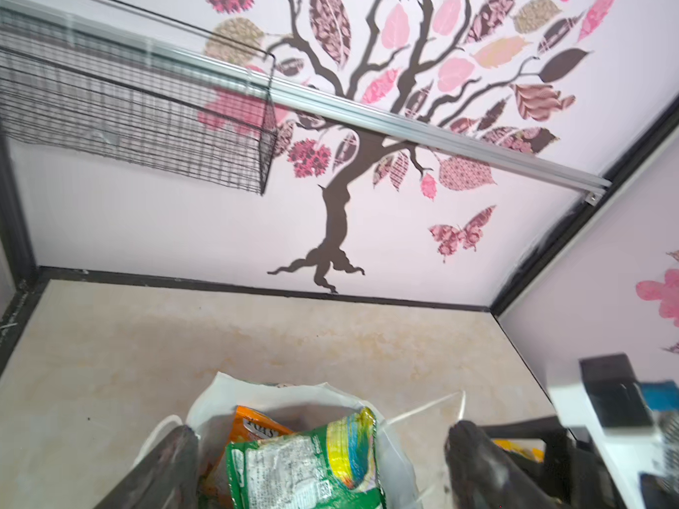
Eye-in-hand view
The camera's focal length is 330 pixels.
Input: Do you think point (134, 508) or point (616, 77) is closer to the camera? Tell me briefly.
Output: point (134, 508)
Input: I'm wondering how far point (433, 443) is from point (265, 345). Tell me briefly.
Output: I get 0.369 m.
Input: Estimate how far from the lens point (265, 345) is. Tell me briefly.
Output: Looks like 0.665 m.
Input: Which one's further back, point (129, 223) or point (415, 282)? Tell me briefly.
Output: Point (415, 282) is further.
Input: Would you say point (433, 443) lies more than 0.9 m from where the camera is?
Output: No.
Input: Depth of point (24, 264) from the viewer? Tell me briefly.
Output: Looks like 0.576 m.
